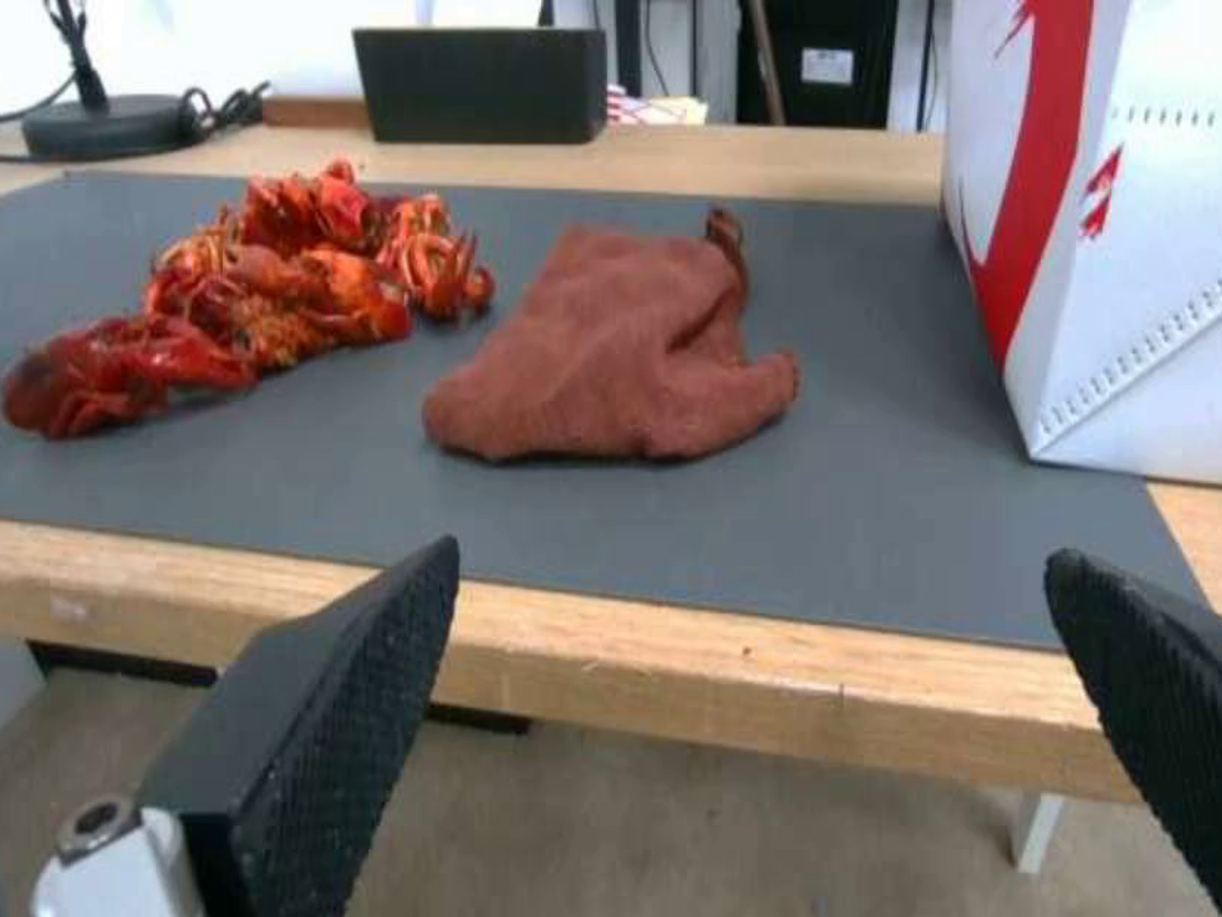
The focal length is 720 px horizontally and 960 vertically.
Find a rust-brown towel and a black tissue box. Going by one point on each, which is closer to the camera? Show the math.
Rust-brown towel: pixel (615, 358), depth ≈ 28.5 cm
Black tissue box: pixel (438, 86), depth ≈ 71.6 cm
Comparison: 28.5 < 71.6
Closer to the camera: rust-brown towel
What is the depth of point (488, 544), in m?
0.25
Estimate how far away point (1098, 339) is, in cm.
26.2
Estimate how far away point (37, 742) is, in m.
1.24
